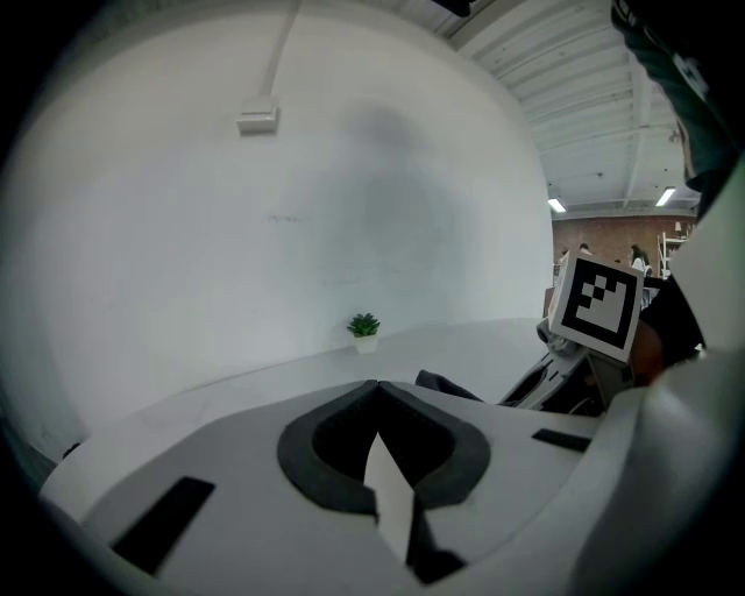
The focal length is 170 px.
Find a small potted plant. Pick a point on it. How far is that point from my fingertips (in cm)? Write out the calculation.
Where the fingertips would meet: at (386, 375), depth ≈ 11.0 cm
Small potted plant: at (363, 326), depth ≈ 37.7 cm
Ahead = object depth - fingertip depth = 37.7 - 11.0 = 26.7 cm
Right of the fingertips ≈ -3.0 cm
Down from the fingertips ≈ 1.6 cm
Total distance = √(ahead² + right² + down²) = √(26.7² + (-3.0)² + 1.6²) = 26.9 cm
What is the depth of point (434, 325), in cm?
53.7
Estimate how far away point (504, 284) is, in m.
0.709
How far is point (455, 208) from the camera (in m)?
0.528
